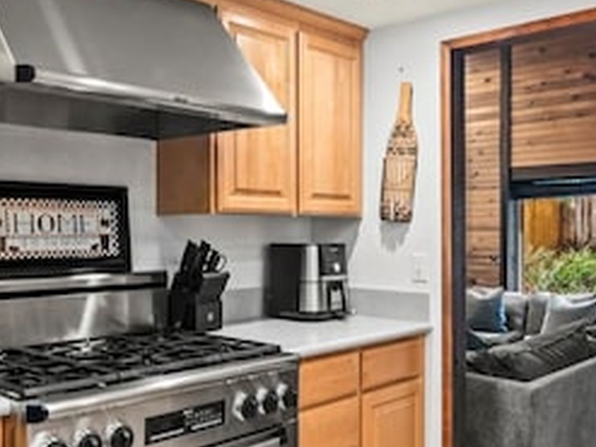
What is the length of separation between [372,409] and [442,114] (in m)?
1.28

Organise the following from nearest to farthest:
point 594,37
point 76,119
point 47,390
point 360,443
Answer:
point 47,390
point 76,119
point 360,443
point 594,37

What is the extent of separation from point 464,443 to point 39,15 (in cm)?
244

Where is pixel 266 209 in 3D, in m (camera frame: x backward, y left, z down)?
(-2.98, 0.13, -0.05)

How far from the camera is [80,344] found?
8.08 feet

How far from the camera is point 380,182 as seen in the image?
3.48 m

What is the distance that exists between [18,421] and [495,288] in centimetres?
528

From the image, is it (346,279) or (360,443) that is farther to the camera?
(346,279)

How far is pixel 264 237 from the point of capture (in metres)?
3.39

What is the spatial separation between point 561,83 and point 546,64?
0.20 metres

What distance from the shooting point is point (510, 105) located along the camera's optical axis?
641 centimetres

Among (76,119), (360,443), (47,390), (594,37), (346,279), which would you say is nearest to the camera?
(47,390)

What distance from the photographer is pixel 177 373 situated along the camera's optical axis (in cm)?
206

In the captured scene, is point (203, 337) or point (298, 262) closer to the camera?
point (203, 337)

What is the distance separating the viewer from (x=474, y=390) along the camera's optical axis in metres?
3.30

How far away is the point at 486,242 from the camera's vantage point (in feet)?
21.7

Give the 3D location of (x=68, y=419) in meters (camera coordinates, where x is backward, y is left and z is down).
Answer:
(-1.75, 0.56, 0.47)

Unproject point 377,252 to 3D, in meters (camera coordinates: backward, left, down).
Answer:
(-3.52, -0.35, 0.14)

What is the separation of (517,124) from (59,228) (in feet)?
15.5

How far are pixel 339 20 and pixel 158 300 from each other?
1480mm

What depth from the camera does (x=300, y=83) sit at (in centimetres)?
316

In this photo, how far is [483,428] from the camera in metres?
3.25

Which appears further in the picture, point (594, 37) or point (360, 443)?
point (594, 37)
